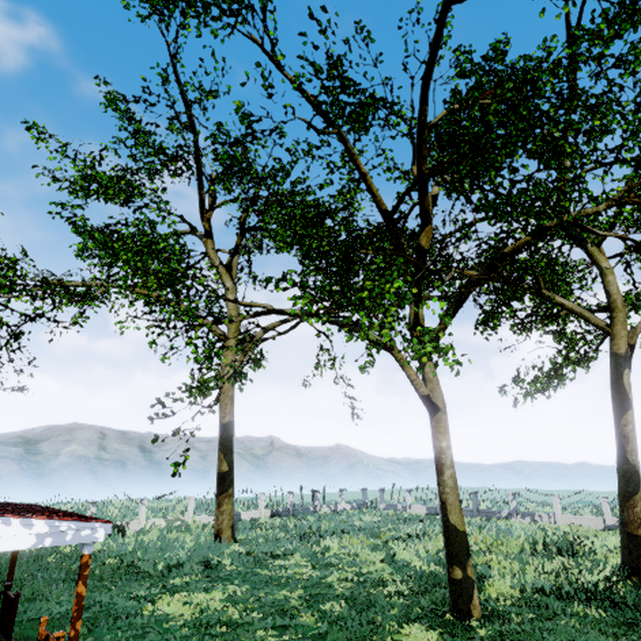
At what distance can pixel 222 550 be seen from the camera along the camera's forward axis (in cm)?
2179

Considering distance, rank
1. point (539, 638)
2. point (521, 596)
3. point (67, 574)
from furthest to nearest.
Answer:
point (67, 574), point (521, 596), point (539, 638)

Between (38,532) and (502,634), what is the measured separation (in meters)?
10.7

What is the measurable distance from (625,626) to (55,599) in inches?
677

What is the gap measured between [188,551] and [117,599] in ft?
25.7

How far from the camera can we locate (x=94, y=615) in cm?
1289

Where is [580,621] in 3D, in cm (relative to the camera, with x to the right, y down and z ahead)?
(708, 818, 1132)

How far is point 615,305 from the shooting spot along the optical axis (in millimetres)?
18070

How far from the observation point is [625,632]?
10783mm

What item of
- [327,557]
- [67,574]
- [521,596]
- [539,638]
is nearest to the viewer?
[539,638]

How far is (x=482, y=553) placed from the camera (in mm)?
18639

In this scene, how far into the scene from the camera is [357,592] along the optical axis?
14.8 m

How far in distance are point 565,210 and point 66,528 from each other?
1859 centimetres

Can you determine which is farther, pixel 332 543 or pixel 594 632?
pixel 332 543

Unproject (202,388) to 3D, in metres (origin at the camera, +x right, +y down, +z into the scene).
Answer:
(-8.61, 5.09, 32.41)

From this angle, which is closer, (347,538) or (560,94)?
(560,94)

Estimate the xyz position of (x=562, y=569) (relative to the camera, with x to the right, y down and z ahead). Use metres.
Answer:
(9.82, 10.08, 16.93)

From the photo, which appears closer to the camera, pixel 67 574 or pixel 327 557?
pixel 67 574

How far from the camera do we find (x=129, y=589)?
15.6m

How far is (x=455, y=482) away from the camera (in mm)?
13311

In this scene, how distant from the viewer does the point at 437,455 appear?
1369 centimetres

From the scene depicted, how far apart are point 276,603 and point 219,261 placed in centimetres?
2060

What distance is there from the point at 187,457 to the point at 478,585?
1086cm
